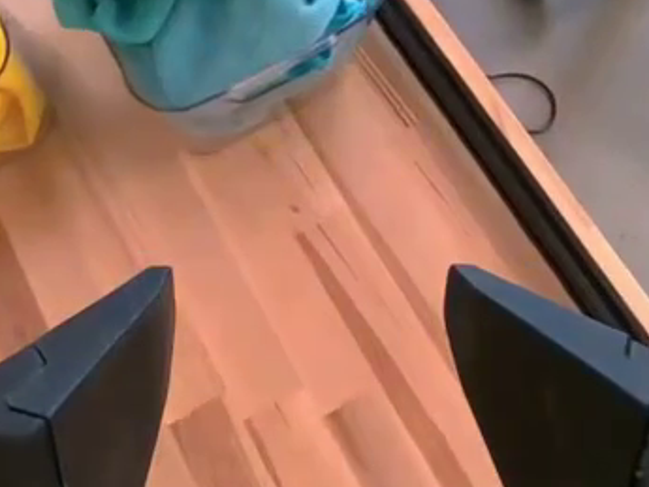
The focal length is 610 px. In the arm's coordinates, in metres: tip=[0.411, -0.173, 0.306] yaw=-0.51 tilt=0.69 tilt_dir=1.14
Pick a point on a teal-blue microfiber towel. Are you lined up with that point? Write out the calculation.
Teal-blue microfiber towel: at (222, 0)
Going straight down, the gripper lands at: (306, 368)
Offset right in the image ≈ -0.047 m
Offset up in the image ≈ 0.202 m
Image right, in the arm's axes = (cos(yaw), sin(yaw)) = (cos(-0.51), sin(-0.51)) = (0.873, -0.488)
Image up, in the arm's axes = (-sin(yaw), cos(yaw)) = (0.488, 0.873)
Move = offset right × image right + offset up × image up = -0.047 × (0.873, -0.488) + 0.202 × (0.488, 0.873) = (0.058, 0.199) m
Target = tip + move = (0.411, -0.173) + (0.058, 0.199) = (0.469, 0.026) m
Length of the move = √(0.058² + 0.199²) = 0.207 m
Lined up (within 0.02 m)? 0.207 ≥ 0.02, so no
